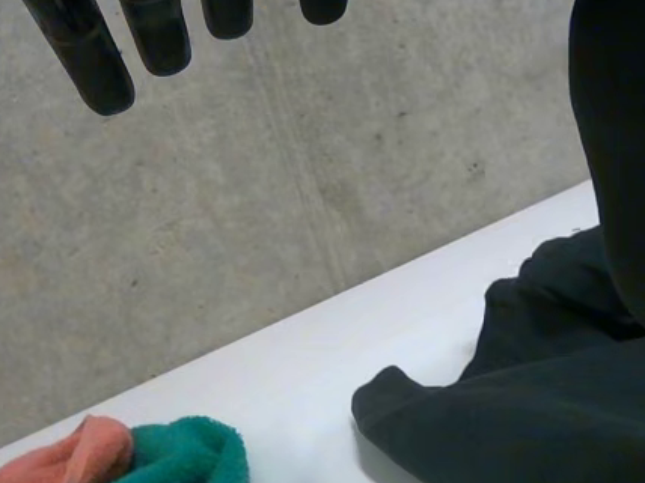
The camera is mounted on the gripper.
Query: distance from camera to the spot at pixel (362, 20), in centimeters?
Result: 66.1 centimeters
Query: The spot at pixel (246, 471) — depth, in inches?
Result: 13.6 inches
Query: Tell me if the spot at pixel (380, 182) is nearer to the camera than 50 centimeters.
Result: no
